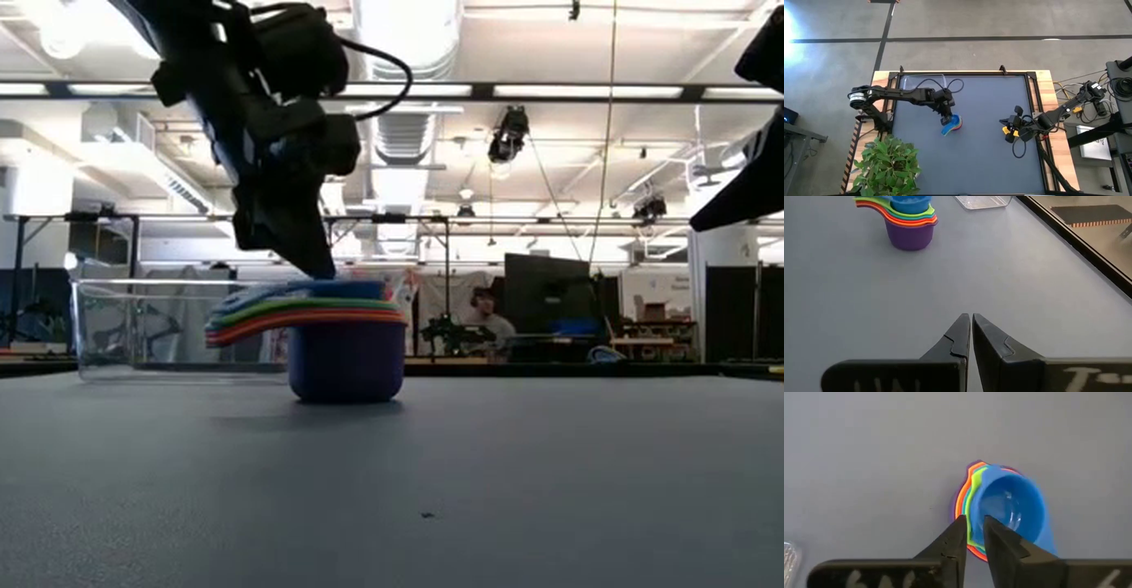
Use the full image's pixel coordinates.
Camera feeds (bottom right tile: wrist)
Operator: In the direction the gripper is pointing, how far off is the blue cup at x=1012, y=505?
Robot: 0.049m
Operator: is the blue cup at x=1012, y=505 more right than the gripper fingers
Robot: yes
